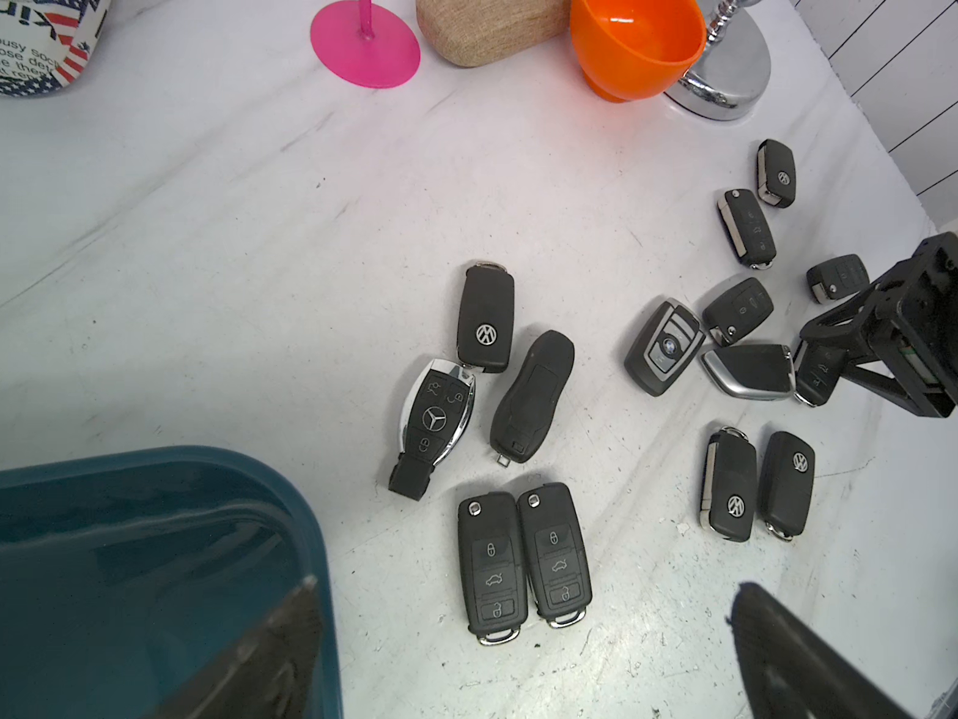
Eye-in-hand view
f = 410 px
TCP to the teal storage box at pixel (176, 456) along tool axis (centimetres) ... 5.2
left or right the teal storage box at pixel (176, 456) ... left
